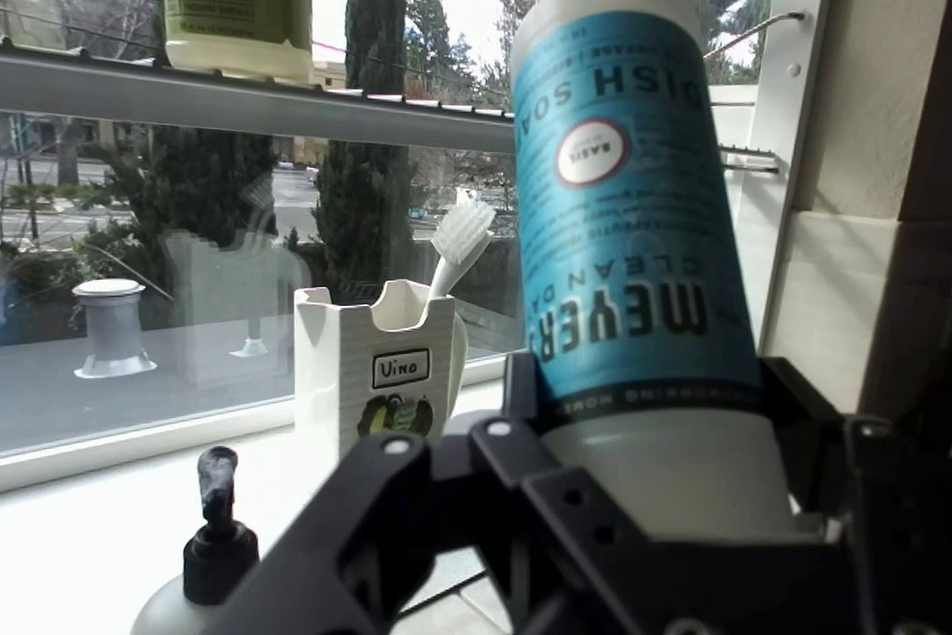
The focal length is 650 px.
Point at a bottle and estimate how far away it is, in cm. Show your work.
Pixel: (626, 229)
Edge pixels: (525, 296), (737, 256)
Apparent span = sqrt((737 - 525)^2 + (296 - 256)^2) = 216 px
Real span: about 5.2 cm
Depth = focal length * real span / apparent span = 650 * 5.2 / 216 = 15.6 cm
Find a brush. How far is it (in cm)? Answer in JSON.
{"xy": [462, 239], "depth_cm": 55.9}
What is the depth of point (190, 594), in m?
0.247
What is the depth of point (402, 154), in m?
0.861
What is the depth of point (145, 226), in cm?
68.6
